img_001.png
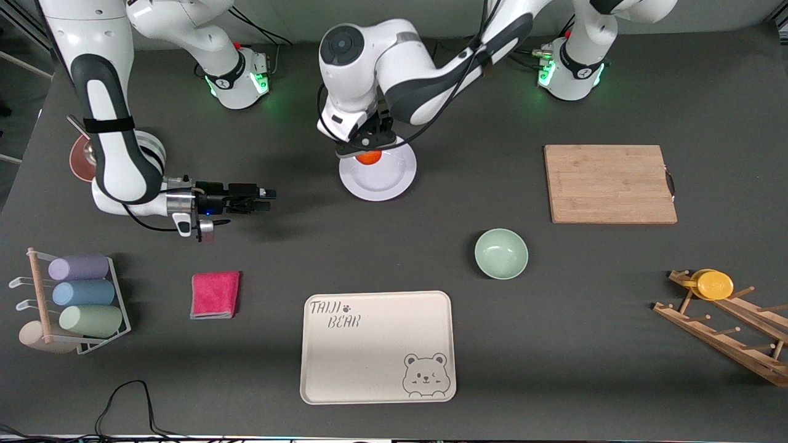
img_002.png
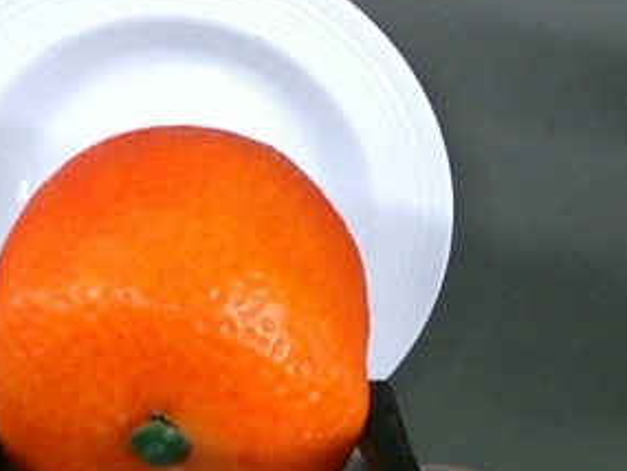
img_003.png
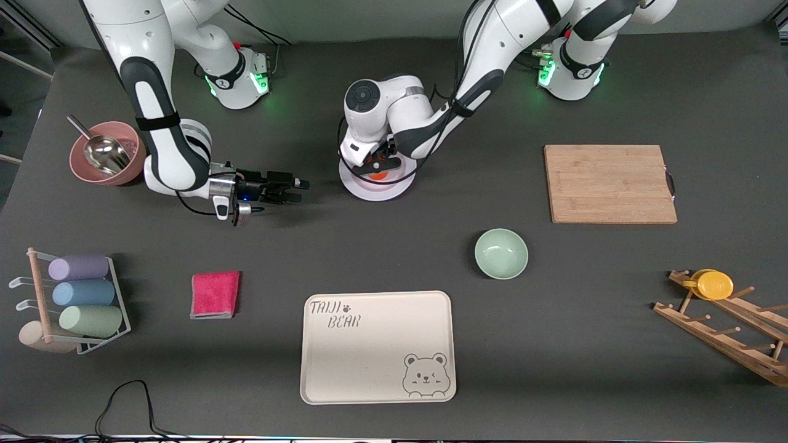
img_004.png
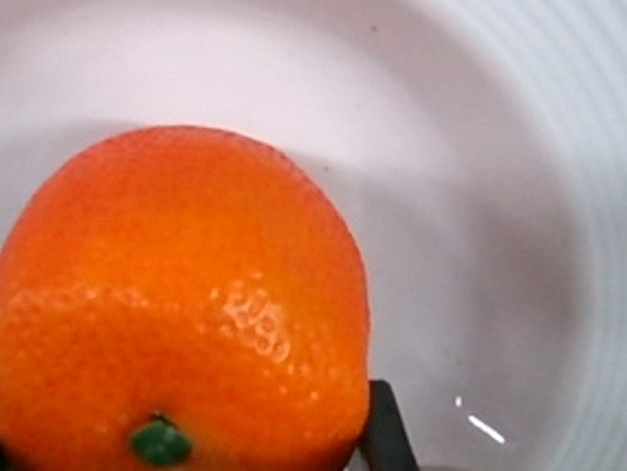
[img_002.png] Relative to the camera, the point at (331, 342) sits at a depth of 13.2 cm.
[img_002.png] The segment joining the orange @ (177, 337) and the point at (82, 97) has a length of 23.3 cm.
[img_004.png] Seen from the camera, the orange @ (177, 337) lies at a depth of 12.1 cm.
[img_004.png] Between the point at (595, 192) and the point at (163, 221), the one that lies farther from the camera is the point at (595, 192).
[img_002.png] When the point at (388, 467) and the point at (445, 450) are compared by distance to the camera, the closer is the point at (388, 467).
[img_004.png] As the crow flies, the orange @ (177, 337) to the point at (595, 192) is 8.6 cm.
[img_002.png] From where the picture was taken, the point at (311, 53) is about 31.7 cm away.
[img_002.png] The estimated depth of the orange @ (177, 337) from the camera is 12.2 cm.
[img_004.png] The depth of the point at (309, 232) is 14.0 cm.
